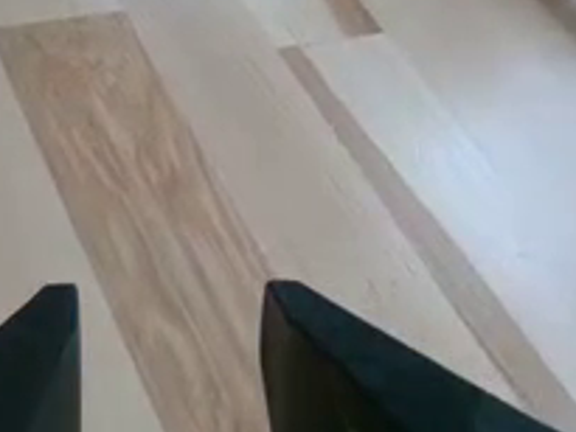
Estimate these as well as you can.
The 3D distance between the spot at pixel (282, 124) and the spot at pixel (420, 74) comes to 6.1 centimetres.
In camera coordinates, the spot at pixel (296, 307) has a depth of 10.0 centimetres.
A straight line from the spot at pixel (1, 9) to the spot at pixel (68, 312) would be 20.1 centimetres long.
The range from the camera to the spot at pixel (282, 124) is 28.0 centimetres.
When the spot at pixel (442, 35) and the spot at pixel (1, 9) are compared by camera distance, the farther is the spot at pixel (442, 35).
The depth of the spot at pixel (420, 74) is 31.7 centimetres.
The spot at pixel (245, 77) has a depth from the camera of 28.8 centimetres.
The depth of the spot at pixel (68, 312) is 9.4 centimetres.
